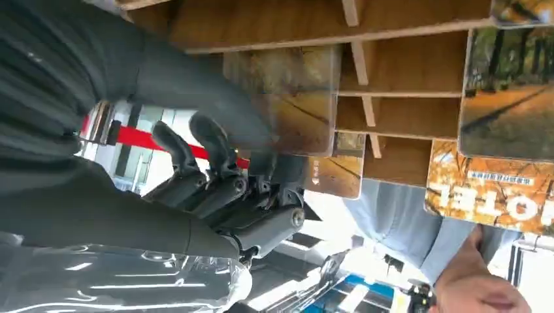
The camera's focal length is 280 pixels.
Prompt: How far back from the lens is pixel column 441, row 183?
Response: 0.122 m.

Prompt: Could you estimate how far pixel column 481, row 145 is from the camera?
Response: 0.080 m.

